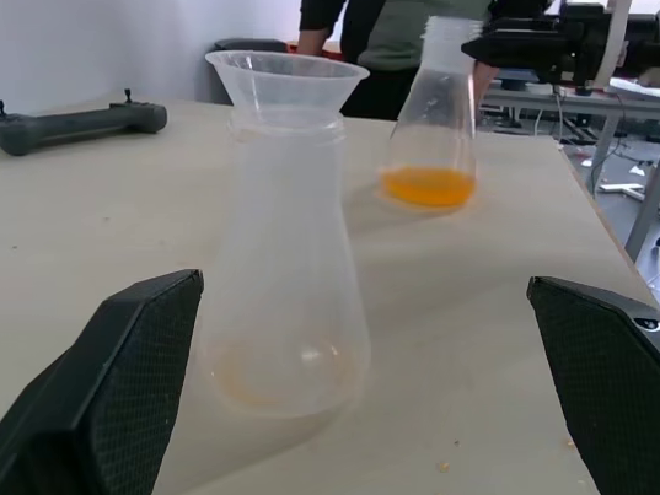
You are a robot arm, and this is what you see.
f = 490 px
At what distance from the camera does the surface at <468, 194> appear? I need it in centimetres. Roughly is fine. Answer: roughly 46 centimetres
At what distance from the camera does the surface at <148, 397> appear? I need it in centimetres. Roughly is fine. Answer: roughly 7 centimetres
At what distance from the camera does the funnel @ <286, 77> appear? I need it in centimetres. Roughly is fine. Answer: roughly 16 centimetres
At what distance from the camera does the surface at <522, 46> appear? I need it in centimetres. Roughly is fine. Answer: roughly 35 centimetres
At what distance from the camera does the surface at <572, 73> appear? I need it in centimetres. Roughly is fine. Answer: roughly 35 centimetres
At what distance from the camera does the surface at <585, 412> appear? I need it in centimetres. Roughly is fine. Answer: roughly 8 centimetres
